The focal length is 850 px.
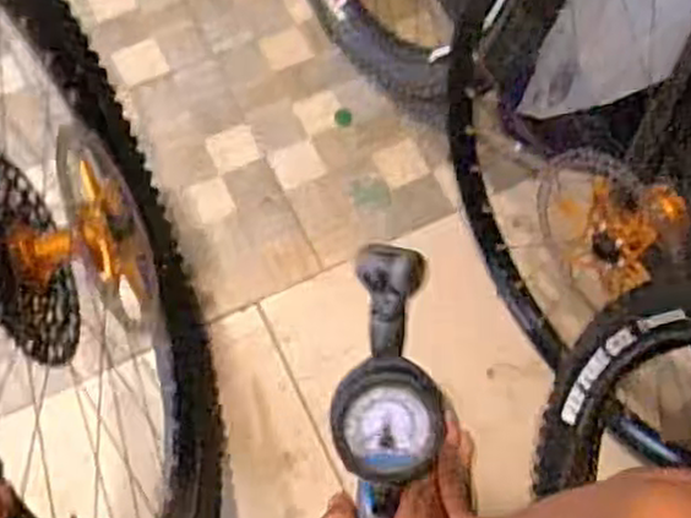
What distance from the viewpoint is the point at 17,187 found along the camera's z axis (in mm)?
796

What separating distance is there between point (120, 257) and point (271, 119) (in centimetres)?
52.7

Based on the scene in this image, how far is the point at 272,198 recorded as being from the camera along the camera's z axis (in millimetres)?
1189

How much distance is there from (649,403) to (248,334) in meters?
0.506

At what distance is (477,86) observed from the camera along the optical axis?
1012mm

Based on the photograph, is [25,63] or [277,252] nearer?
[25,63]

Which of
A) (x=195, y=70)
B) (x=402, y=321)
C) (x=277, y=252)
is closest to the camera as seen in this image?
(x=402, y=321)

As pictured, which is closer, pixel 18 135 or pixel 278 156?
pixel 18 135

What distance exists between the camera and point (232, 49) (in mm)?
1308

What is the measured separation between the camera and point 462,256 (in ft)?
3.547

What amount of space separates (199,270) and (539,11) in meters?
0.551

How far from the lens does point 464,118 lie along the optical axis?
1.043 meters

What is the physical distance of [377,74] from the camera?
124.8 centimetres

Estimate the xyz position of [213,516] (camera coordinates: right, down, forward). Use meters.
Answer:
(-0.138, 0.274, 0.919)

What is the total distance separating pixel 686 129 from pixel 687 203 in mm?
64

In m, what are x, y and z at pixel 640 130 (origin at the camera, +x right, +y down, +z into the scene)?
(0.267, -0.116, 0.743)

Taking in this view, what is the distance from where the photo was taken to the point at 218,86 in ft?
4.218

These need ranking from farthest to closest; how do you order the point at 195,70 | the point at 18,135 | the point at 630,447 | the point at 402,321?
the point at 195,70
the point at 630,447
the point at 18,135
the point at 402,321

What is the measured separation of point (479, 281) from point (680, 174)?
0.404m

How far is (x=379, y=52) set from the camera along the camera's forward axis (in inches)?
48.70

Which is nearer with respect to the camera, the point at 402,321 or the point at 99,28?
the point at 402,321

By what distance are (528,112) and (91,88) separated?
510 mm

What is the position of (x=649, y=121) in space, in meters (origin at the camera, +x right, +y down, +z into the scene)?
(0.271, -0.122, 0.731)
